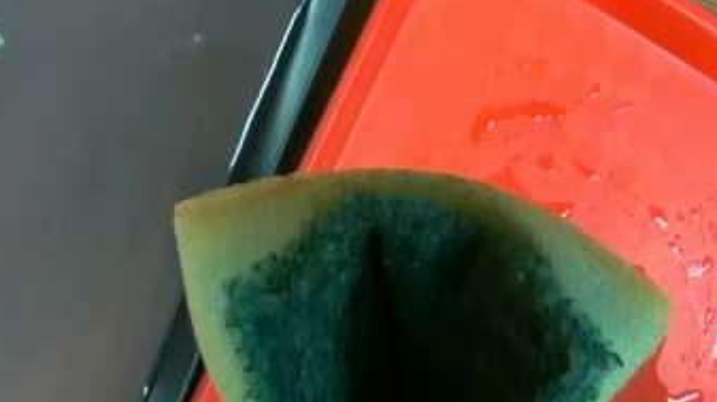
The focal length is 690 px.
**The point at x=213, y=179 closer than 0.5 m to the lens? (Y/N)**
Y.

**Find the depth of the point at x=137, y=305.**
Around 23.0 cm.

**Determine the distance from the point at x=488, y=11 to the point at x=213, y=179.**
About 10.8 cm.

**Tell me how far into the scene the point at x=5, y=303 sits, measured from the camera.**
22.3 cm from the camera.

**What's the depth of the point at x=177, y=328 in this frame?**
I'd estimate 23.2 cm.

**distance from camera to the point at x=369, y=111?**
23.4 cm or so.

